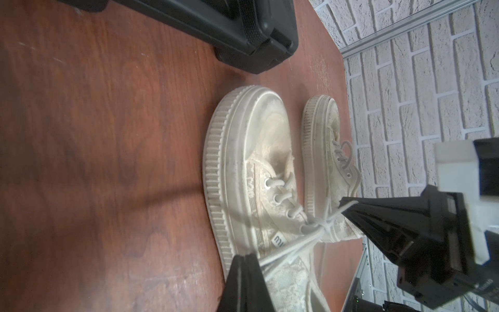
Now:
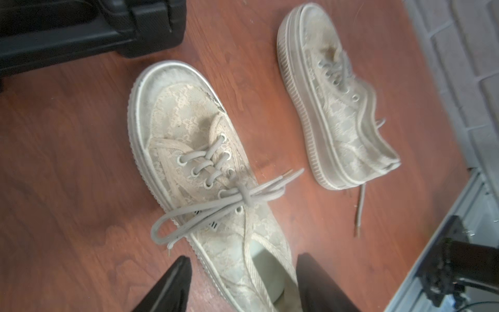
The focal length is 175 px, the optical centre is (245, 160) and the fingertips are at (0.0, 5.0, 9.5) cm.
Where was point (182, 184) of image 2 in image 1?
[266, 208]
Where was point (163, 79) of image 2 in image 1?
[273, 105]
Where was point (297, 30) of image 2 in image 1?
[325, 111]
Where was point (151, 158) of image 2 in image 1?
[247, 172]
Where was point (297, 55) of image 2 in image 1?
[321, 129]
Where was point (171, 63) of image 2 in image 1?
[276, 93]
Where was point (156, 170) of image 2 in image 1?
[247, 186]
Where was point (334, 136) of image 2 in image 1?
[334, 198]
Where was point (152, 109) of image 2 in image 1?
[262, 127]
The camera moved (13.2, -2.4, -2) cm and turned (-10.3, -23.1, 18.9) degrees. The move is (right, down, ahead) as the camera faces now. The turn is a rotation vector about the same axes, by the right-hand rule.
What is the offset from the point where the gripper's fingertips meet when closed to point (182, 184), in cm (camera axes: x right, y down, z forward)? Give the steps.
Same point in image 1: (266, 208)
Lens distortion: small
Without the rotation = (266, 208) rotated by (10.3, 23.1, -18.9) degrees = (355, 157)
Disparity in x = 355 − 182 = 173 px
Pixels from centre = 355 − 245 = 110 px
Depth = (focal length × move right − pixels from centre × move ahead) ÷ disparity = (175 × 13.2 − 110 × (-2)) ÷ 173 = (2310 − (-220)) ÷ 173 = 2530 ÷ 173 = 14.6 cm
Right of the camera = (x − centre x) × depth ÷ focal length = (182 − 245) × 14.6 ÷ 175 = -5.3 cm
Down from the camera = (y − centre y) × depth ÷ focal length = (184 − 160) × 14.6 ÷ 175 = 2.0 cm
From the fingertips = (right, down, depth) − fingertips = (-5.3, 2.0, 14.6) − (0.0, 5.0, 9.5) = (-5.3, -3.0, 5.1) cm
Between the fingers? no
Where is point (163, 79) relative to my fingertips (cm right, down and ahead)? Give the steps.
Same point in image 1: (273, 105)
Lens distortion: small
Without the rotation = (273, 105) rotated by (10.3, 23.1, -18.9) degrees = (328, 36)
Disparity in x = 328 − 163 = 165 px
Pixels from centre = 328 − 245 = 83 px
Depth = (focal length × move right − pixels from centre × move ahead) ÷ disparity = (175 × 13.2 − 83 × (-2)) ÷ 165 = (2310 − (-166)) ÷ 165 = 2476 ÷ 165 = 15.0 cm
Right of the camera ≈ -7.1 cm
Down from the camera ≈ -6.6 cm
From the fingertips = (right, down, depth) − fingertips = (-7.1, -6.6, 15.0) − (0.0, 5.0, 9.5) = (-7.1, -11.6, 5.5) cm
Between the fingers? no
